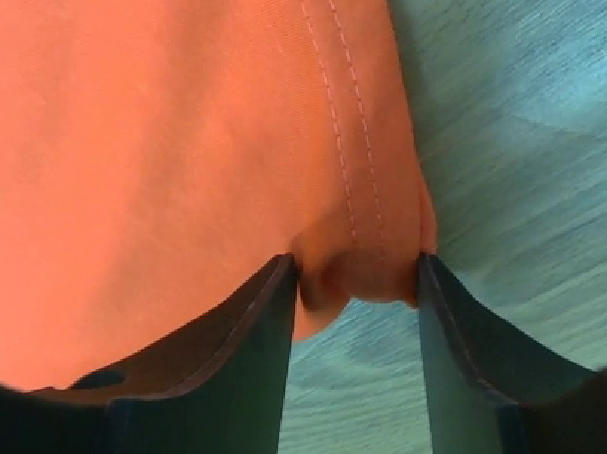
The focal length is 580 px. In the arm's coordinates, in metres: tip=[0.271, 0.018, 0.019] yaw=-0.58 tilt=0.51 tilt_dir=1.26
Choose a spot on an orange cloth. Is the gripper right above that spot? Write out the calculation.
Orange cloth: pixel (155, 103)
Where the gripper would land: (354, 266)
Gap right in the picture ≈ -0.048 m
Gap up in the picture ≈ 0.041 m
Picture right, in the arm's axes = (cos(yaw), sin(yaw)) = (cos(-0.58), sin(-0.58)) = (0.836, -0.548)
Picture up, in the arm's axes = (-sin(yaw), cos(yaw)) = (0.548, 0.836)
Move = gap right · picture right + gap up · picture up = -0.048 · (0.836, -0.548) + 0.041 · (0.548, 0.836) = (-0.018, 0.061) m
New position = tip + move = (0.271, 0.018) + (-0.018, 0.061) = (0.253, 0.079) m
Length of the move = √((-0.018)² + 0.061²) = 0.064 m
Lined up (within 0.02 m)? 0.064 ≥ 0.02, so no
